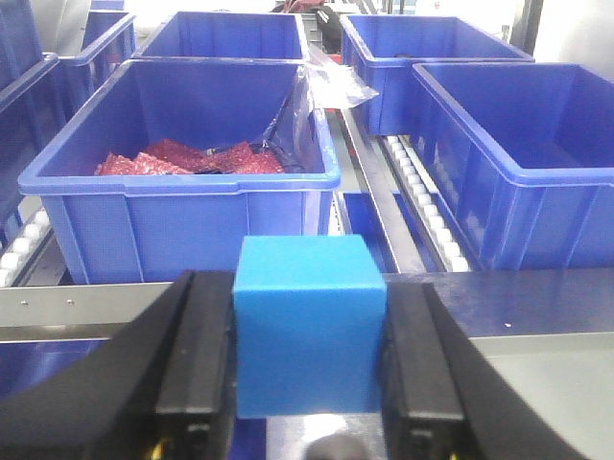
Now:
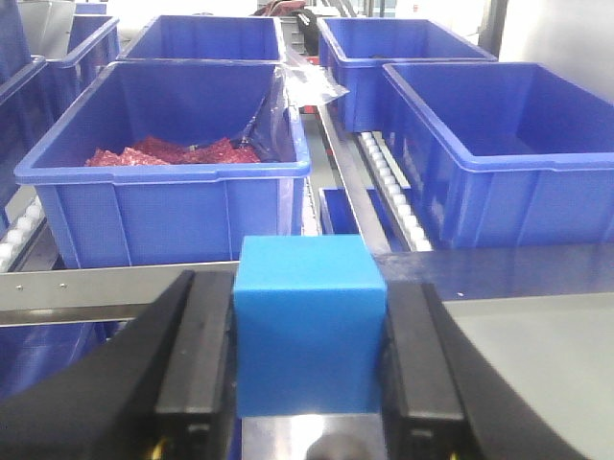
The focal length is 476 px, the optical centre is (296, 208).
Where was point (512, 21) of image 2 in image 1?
[549, 19]
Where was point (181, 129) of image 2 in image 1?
[198, 132]
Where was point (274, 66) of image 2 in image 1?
[297, 66]
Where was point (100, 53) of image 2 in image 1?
[115, 50]
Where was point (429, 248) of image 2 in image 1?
[467, 268]
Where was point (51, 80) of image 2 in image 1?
[63, 78]
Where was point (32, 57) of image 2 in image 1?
[43, 55]
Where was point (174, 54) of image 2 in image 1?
[191, 51]
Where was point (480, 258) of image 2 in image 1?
[526, 281]
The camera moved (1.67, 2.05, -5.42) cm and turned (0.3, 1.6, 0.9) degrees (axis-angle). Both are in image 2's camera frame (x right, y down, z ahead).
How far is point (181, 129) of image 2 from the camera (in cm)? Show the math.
Same point in image 1: (198, 132)
Lens distortion: small
Without the rotation = (198, 132) rotated by (-0.3, -1.6, -0.9) degrees = (183, 136)
Disparity in y = 136 − 129 = 7 px, too small to triangulate
Depth ≈ 100.2 cm
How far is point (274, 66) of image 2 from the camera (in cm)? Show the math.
Same point in image 1: (297, 66)
Lens distortion: small
Without the rotation = (297, 66) rotated by (-0.3, -1.6, -0.9) degrees = (282, 69)
Disparity in x = 282 − 274 = 8 px, too small to triangulate
Depth ≈ 96.3 cm
